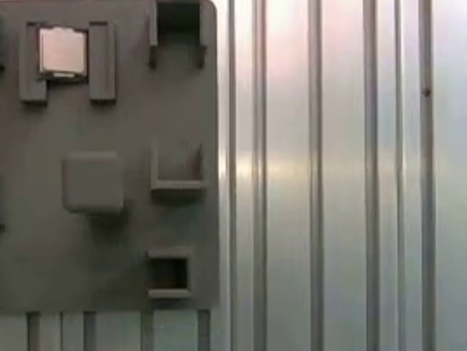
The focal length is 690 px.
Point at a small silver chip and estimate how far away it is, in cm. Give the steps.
Location: (61, 46)
Opposite edges: (62, 28), (62, 79)
Apparent size = 79 - 28 = 51 px
Physical size ~ 3.5 cm
Distance from the camera = focal length * physical size / apparent size = 690 * 3.5 / 51 = 47.4 cm
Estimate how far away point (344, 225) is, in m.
0.489
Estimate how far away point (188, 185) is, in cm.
44.1
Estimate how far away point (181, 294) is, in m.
0.439
